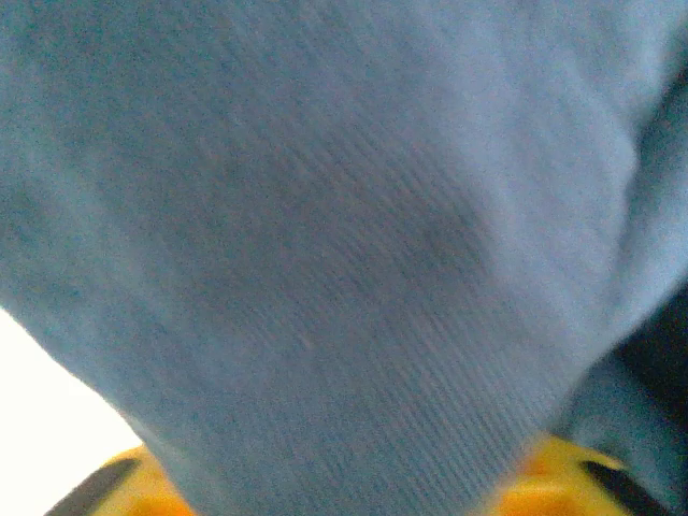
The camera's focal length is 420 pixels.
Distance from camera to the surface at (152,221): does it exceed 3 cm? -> Yes.
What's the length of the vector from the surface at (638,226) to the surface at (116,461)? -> 9.3 cm.
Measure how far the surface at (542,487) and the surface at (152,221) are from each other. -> 6.3 cm.
